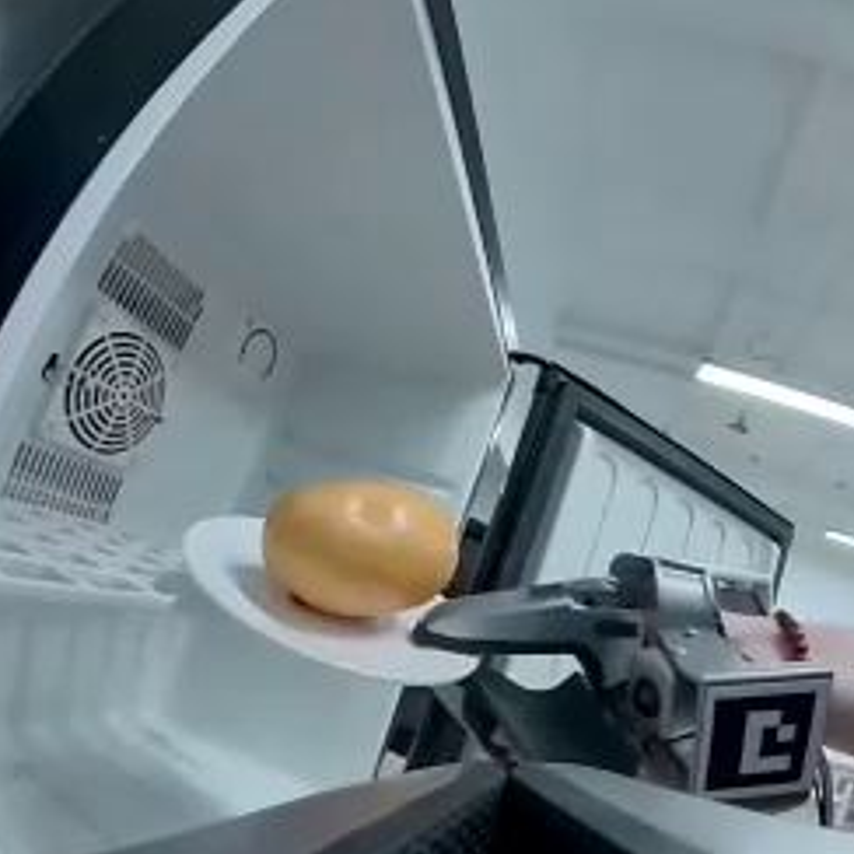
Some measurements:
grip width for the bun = 88mm
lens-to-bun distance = 226mm
